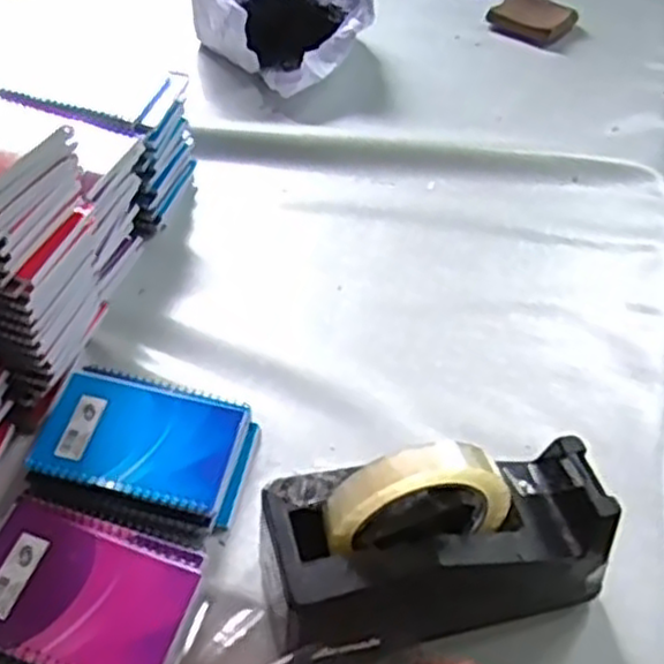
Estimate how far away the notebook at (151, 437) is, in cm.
57.1
